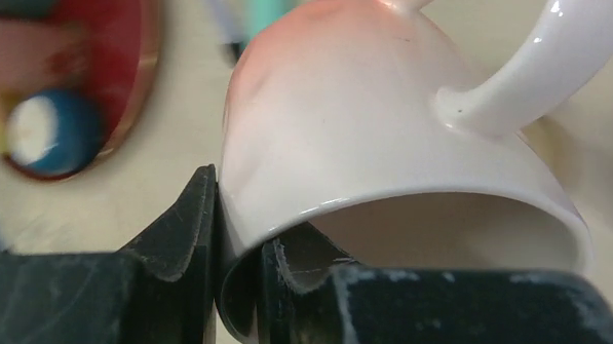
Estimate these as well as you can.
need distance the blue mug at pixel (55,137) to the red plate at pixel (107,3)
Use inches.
~6.0 in
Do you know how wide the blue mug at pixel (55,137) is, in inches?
~3.6 in
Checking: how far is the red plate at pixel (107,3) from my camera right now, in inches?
~18.4 in
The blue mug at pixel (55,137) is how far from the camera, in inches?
~16.1 in
